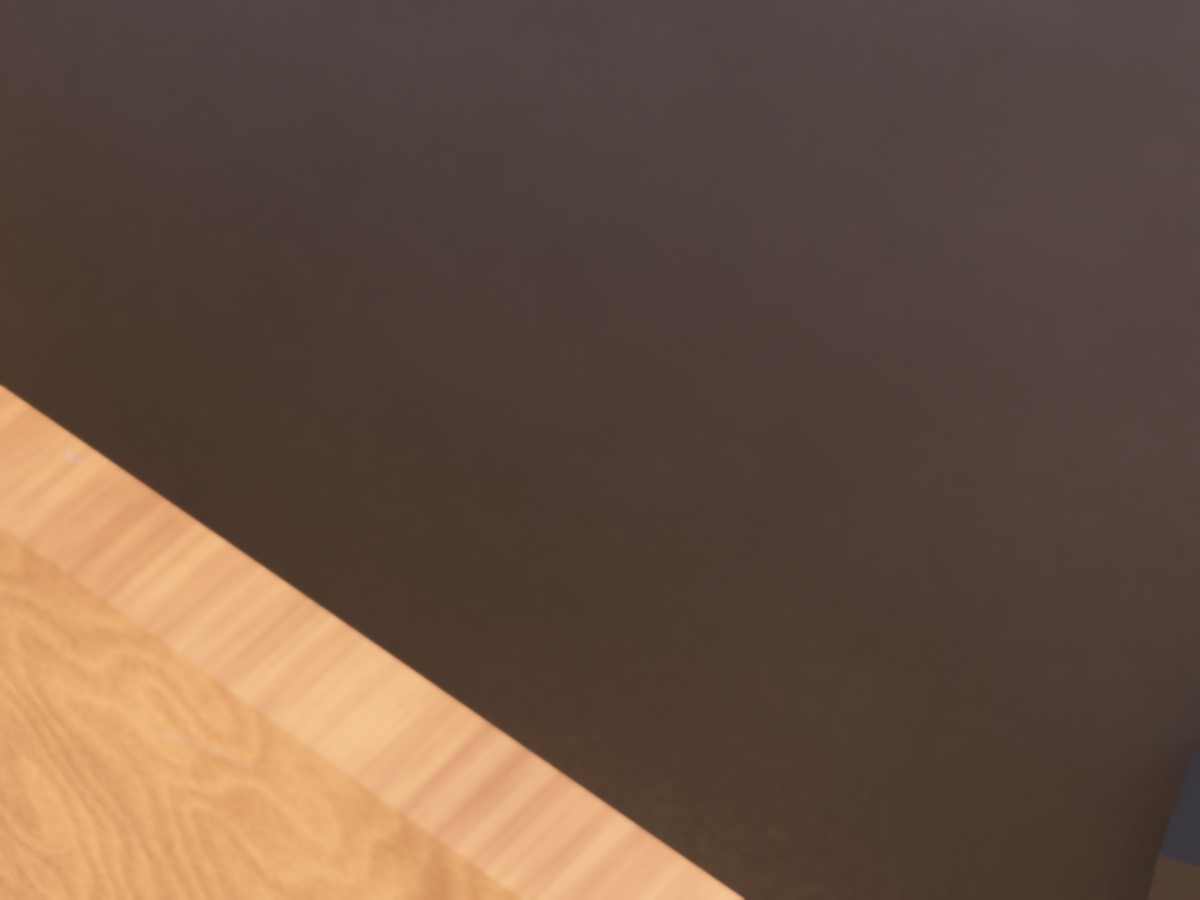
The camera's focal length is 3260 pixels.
The point at column 914, row 380 lies at roughly 56.1 centimetres from the camera.
The depth at the point at column 354, row 331 is 61.0 centimetres.
The picture puts the point at column 1071, row 562 at a depth of 58.0 centimetres.
Between the point at column 316, row 30 and the point at column 375, row 529, the object deeper in the scene is the point at column 375, row 529.
The depth of the point at column 607, row 515 is 62.2 centimetres.
By my estimate, the point at column 1169, row 676 is 59.3 centimetres from the camera.
